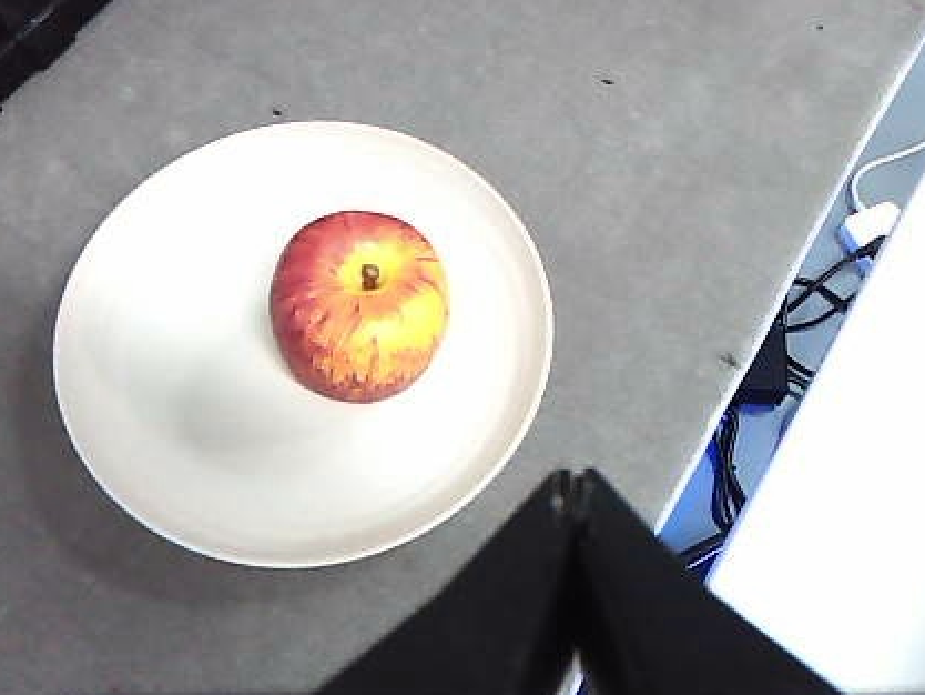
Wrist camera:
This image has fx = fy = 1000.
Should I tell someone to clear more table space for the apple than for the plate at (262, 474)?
no
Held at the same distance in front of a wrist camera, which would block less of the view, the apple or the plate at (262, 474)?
the apple
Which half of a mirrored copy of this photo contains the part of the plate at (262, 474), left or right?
right
